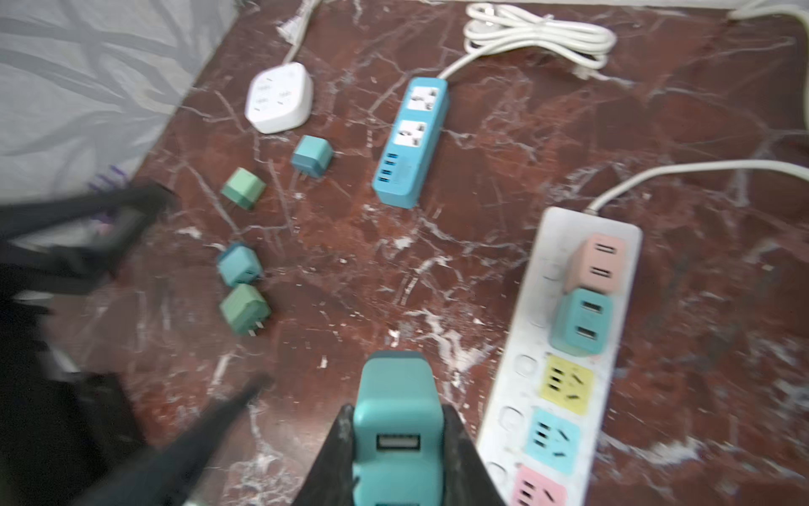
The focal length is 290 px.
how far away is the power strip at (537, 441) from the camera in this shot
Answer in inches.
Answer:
8.9 in
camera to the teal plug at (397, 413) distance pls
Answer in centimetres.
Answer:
8.0 cm
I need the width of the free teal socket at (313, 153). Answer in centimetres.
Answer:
4.8 cm
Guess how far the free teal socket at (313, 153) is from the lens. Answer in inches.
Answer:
15.3 in
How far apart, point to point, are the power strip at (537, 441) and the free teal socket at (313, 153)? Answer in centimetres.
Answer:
38.5 cm
